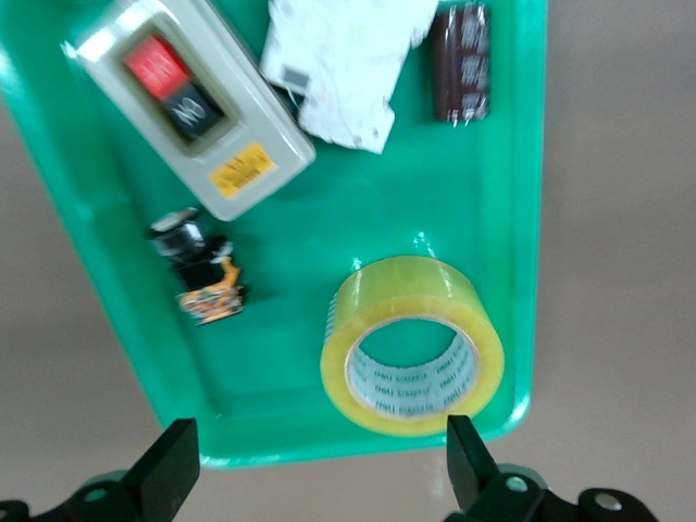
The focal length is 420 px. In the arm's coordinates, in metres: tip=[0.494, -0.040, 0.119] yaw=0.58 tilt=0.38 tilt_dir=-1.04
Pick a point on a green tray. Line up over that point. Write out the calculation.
Green tray: pixel (450, 195)
Where the gripper would land: (338, 272)
Gap right in the picture ~ 0.069 m
Gap up in the picture ~ 0.052 m
Picture right, in the arm's axes = (cos(yaw), sin(yaw)) = (cos(0.58), sin(0.58)) = (0.836, 0.548)
Picture up, in the arm's axes = (-sin(yaw), cos(yaw)) = (-0.548, 0.836)
Move = gap right * picture right + gap up * picture up = 0.069 * (0.836, 0.548) + 0.052 * (-0.548, 0.836) = (0.029, 0.081) m
Goal = tip + move = (0.494, -0.040) + (0.029, 0.081) = (0.523, 0.041) m
Distance to move = sqrt(0.029**2 + 0.081**2) = 0.086 m
Lined up already (within 0.02 m)? 0.086 >= 0.02, so no
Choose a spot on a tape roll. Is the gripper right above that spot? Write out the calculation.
Tape roll: pixel (407, 401)
Where the gripper would land: (338, 272)
Gap right in the picture ~ 0.045 m
Gap up in the picture ~ -0.082 m
Picture right, in the arm's axes = (cos(yaw), sin(yaw)) = (cos(0.58), sin(0.58)) = (0.836, 0.548)
Picture up, in the arm's axes = (-sin(yaw), cos(yaw)) = (-0.548, 0.836)
Move = gap right * picture right + gap up * picture up = 0.045 * (0.836, 0.548) + (-0.082) * (-0.548, 0.836) = (0.083, -0.044) m
Goal = tip + move = (0.494, -0.040) + (0.083, -0.044) = (0.577, -0.084) m
Distance to move = sqrt(0.083**2 + (-0.044)**2) = 0.094 m
Lined up (within 0.02 m)? 0.094 >= 0.02, so no
